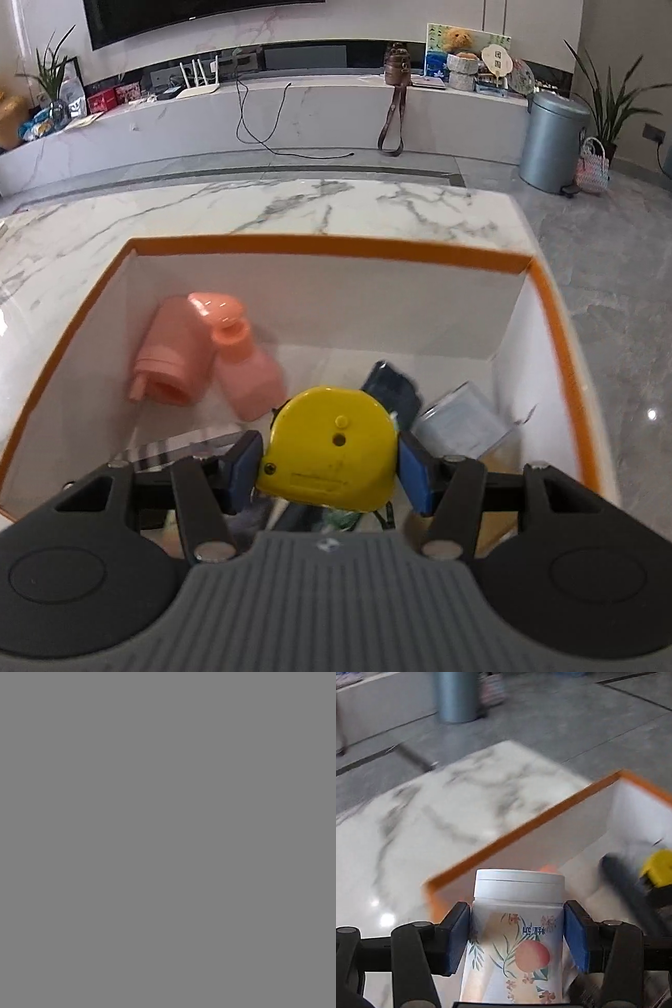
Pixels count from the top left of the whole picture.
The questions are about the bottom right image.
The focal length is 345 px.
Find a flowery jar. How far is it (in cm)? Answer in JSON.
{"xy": [513, 934], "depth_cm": 13.3}
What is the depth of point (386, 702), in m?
1.581
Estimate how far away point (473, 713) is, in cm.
174.4
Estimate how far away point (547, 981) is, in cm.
12.5
